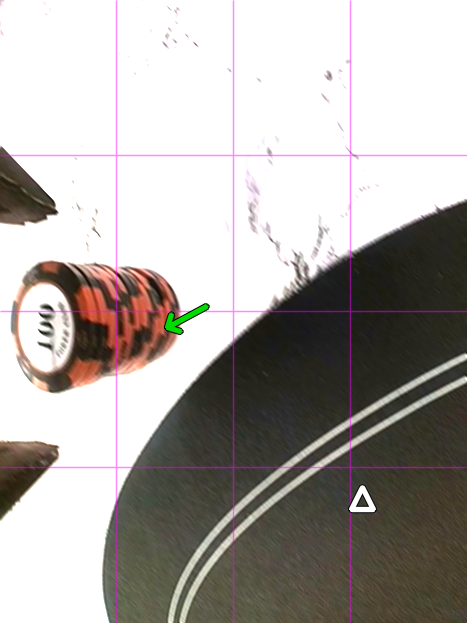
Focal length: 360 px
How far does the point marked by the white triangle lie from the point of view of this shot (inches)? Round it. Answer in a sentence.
Relative to the camera, the point marked by the white triangle sits at a depth of 4in.

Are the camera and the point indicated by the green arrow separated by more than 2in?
Yes

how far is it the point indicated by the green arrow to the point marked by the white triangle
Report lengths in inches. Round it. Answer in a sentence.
Between the point indicated by the green arrow and the point marked by the white triangle, the distance is 4in.

